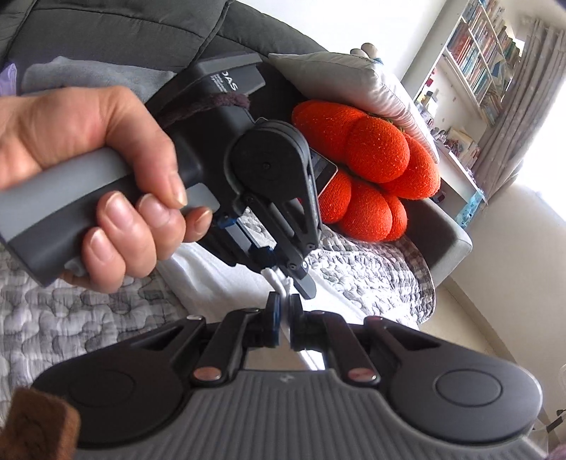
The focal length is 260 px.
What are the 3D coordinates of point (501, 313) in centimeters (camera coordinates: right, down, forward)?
(160.7, 58.4, 137.9)

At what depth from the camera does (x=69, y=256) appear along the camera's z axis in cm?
7.2

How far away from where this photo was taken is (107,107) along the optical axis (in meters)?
0.080

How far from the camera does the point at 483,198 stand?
1438mm

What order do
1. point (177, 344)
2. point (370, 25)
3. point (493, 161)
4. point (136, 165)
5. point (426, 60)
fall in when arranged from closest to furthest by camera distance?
point (177, 344)
point (136, 165)
point (370, 25)
point (426, 60)
point (493, 161)

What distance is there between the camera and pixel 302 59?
0.518 meters

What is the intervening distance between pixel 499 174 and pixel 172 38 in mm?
2083

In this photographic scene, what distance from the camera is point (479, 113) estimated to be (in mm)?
1390

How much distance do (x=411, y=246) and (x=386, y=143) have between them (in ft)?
0.984

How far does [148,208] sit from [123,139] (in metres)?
0.032

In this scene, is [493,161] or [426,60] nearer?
[426,60]

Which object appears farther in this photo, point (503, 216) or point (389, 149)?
point (503, 216)

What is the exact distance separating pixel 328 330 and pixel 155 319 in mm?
148

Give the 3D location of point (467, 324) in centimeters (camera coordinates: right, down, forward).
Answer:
(129.6, 63.7, 144.9)

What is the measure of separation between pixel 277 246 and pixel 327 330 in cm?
11.5

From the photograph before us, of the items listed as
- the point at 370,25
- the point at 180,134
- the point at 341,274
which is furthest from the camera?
the point at 370,25

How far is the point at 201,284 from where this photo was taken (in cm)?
22.0

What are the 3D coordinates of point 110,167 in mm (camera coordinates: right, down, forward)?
(-72, -27, 88)

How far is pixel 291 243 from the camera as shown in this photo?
0.586 feet

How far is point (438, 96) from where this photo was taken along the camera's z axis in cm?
131.6

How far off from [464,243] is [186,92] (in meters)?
0.670

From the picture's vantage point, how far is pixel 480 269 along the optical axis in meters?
1.575

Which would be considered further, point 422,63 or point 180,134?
point 422,63
